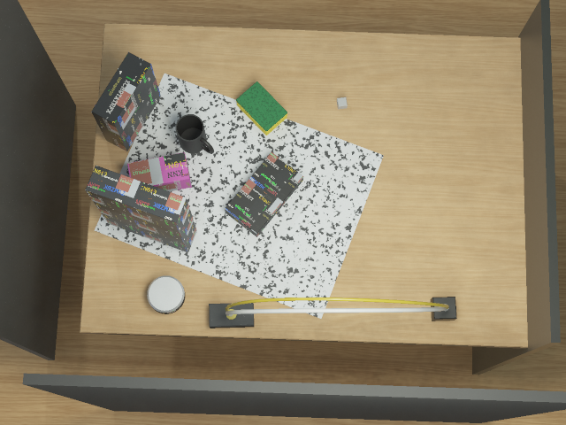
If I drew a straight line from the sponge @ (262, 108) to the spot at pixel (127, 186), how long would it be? 47 cm.
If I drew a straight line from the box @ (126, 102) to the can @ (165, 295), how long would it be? 44 cm.
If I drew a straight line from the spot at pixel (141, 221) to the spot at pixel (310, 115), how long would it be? 52 cm.
